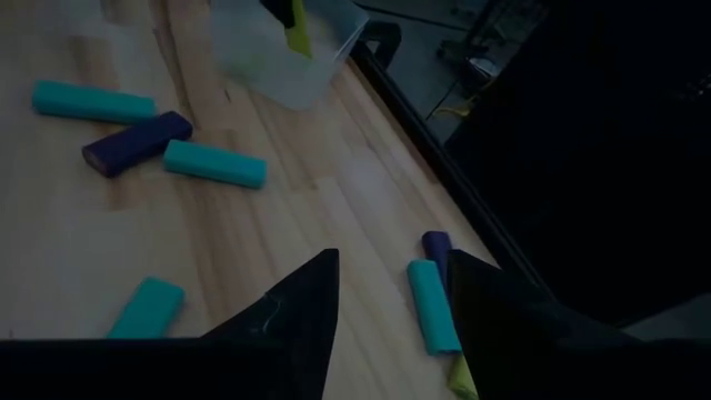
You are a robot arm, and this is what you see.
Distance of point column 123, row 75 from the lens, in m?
Approximately 0.320 m
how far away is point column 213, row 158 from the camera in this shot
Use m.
Approximately 0.285 m
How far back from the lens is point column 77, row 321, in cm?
Approximately 19.5 cm
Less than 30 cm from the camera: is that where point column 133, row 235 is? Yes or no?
Yes
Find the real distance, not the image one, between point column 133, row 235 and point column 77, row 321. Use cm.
Approximately 6.0 cm
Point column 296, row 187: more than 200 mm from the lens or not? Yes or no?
Yes
